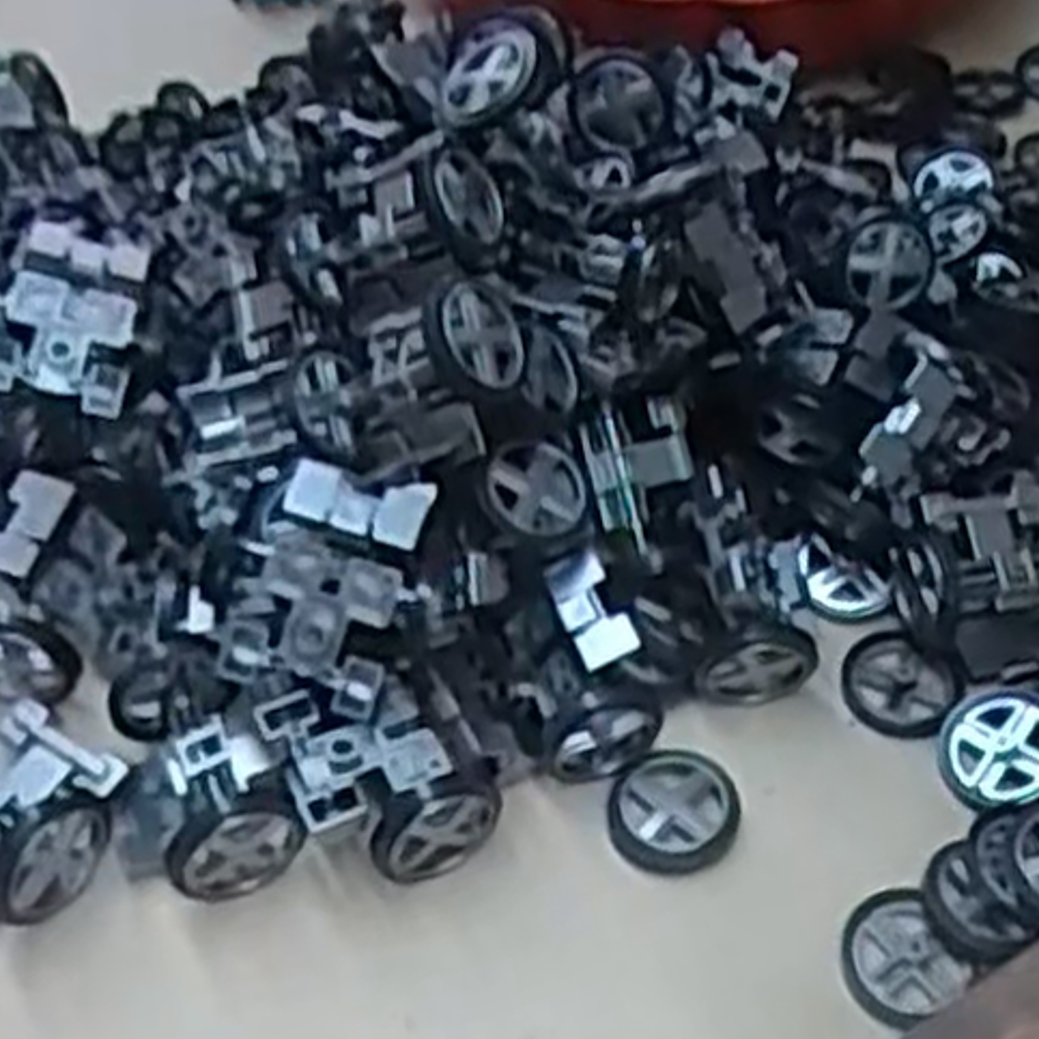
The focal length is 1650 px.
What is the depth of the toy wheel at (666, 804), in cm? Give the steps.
Edge pixels: (606, 812), (741, 812)
Actual size ≈ 2.8 cm
Size in the image = 741 − 606 = 135 px
Distance = focal length × actual size ÷ size in the image = 1650 × 2.8 ÷ 135 = 34.2 cm
